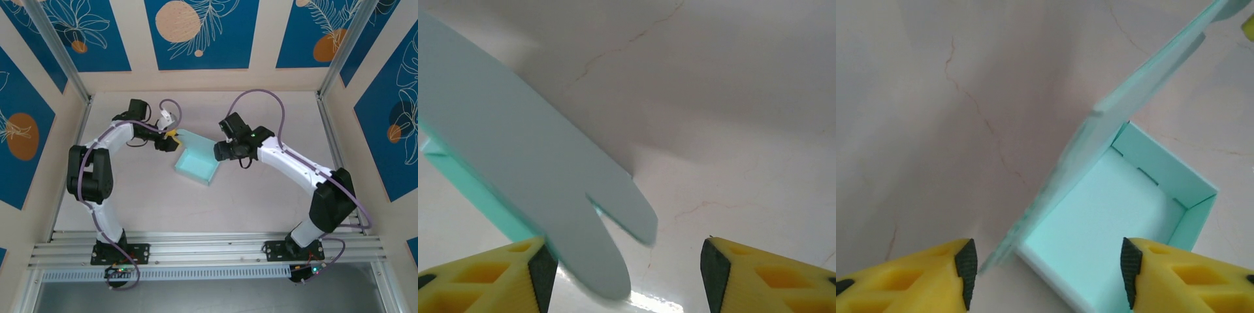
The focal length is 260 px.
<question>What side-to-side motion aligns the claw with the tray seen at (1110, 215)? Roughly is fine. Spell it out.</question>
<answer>Right six centimetres.</answer>
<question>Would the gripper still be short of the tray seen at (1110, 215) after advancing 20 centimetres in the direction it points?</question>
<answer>No.</answer>
